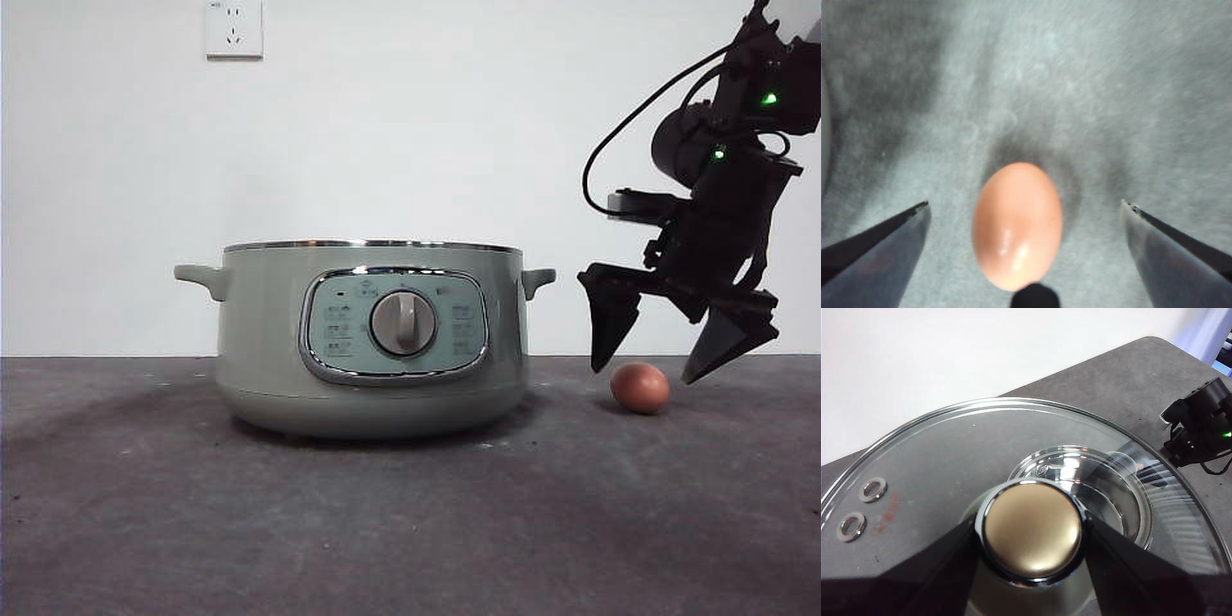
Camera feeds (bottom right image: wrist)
**i need the depth for pixel 991,505**
About 0.109 m

**Which is farther out, the lid located at 950,455 or pixel 895,338?**
The lid located at 950,455

**What's the distance to pixel 1182,376 from the camera position?**
About 0.912 m

**Can you tell if pixel 1047,554 is closer to the camera than pixel 1139,587?**
No

**Pixel 911,383 and pixel 998,490: which of them is farther from the lens?**
Pixel 911,383

